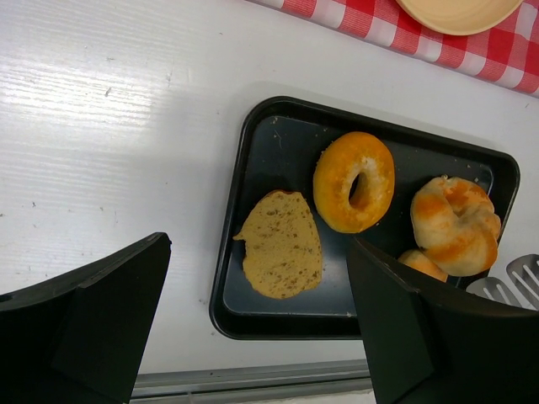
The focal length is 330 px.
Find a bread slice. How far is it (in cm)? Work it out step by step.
Position in the image: (280, 233)
Opposite edges: (246, 255), (317, 233)
Size in pixels = √((317 − 246)² + (255 − 233)²) = 74 px
Actual size ≈ 7.4 cm
Distance = focal length × actual size ÷ size in pixels = 330 × 7.4 ÷ 74 = 33.0 cm
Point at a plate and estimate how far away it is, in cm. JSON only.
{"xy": [453, 17], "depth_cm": 32.1}
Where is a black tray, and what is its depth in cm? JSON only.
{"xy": [287, 132], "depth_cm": 31.8}
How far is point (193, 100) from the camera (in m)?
0.287
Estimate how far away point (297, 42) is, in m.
0.300
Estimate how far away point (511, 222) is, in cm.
43.6
